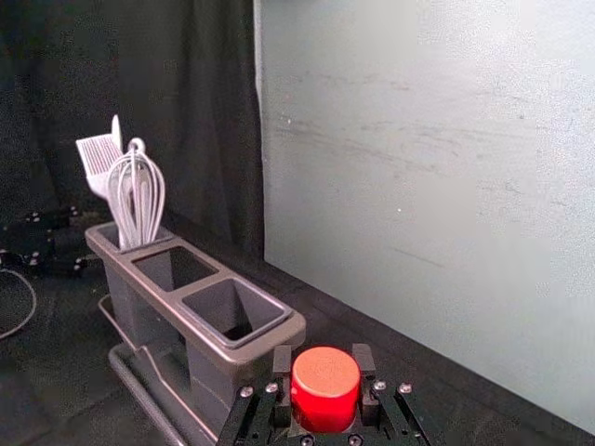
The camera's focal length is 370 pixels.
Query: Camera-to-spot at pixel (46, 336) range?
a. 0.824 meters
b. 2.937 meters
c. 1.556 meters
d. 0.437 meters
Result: d.
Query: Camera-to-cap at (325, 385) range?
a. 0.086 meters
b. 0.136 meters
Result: b.
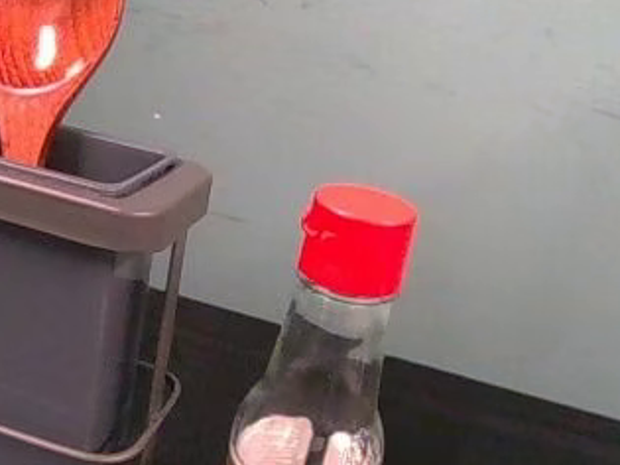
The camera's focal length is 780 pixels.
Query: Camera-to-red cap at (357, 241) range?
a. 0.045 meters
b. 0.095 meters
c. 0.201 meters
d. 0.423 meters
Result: c.
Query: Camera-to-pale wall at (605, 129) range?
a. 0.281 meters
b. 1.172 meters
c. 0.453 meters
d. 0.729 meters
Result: d.
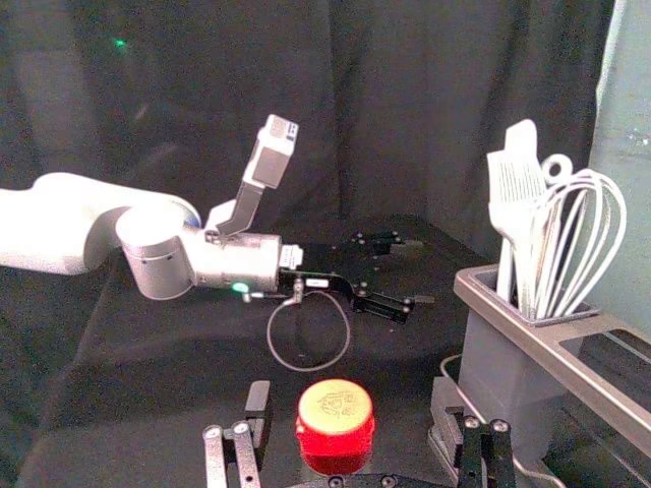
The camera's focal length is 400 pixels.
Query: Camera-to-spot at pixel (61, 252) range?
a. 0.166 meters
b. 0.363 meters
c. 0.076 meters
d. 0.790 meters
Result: b.
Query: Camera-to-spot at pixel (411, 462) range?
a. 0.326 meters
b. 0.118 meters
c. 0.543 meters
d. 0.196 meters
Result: a.
